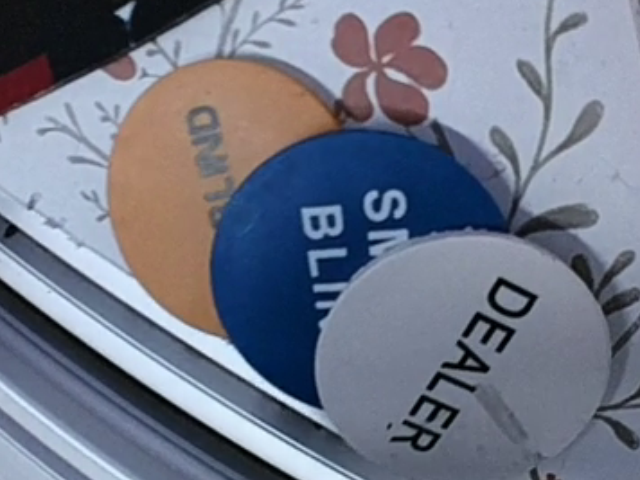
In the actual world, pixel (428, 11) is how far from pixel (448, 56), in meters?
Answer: Approx. 0.007 meters.
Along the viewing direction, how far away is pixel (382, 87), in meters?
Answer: Approx. 0.091 meters.
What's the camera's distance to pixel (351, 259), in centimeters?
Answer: Approx. 9.3 centimeters.
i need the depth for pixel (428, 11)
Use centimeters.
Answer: Approx. 8.6 centimeters.
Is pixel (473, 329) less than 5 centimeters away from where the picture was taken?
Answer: No.
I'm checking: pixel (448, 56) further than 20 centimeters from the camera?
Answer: No.
